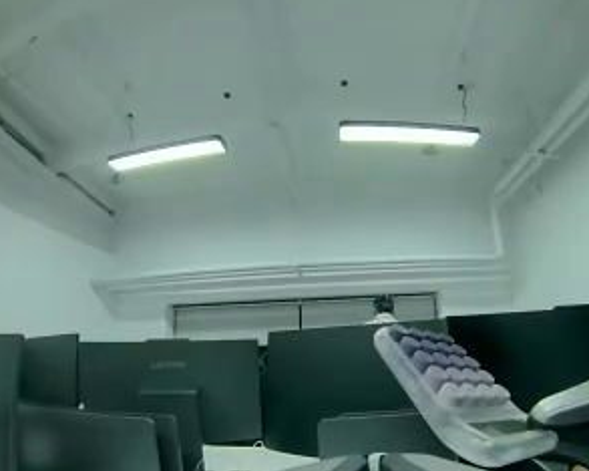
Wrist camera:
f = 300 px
Query: What's the distance to the point at <143, 226> from the camera position? Round it. Reply in plain English.
Result: Roughly 13ft from the viewpoint.
Query: From this vantage point, how far off is the point at <344, 302>? Round it. Reply in plain English.
Result: 12ft or so.
Query: Can you tell how far the point at <228, 208> is from the camera? Round it. Reply in plain English.
Result: 12ft, roughly.
Query: From the camera, how far is the point at <425, 69>? Round it. Reply in plain English.
Result: That's 8ft.
Query: How far away does the point at <117, 160> sit from the point where this was shot? Round it. Reply in plain English.
Result: It's about 9ft away.
Query: If I drew a straight line from the point at <344, 302> to the tilted calculator @ <453, 389>, how long would it be? Round it. Reply in plain English.
Result: Approximately 11ft.
Query: What distance is the point at <338, 198> from the camera at? Round it. Reply in plain English.
Result: Roughly 12ft from the viewpoint.
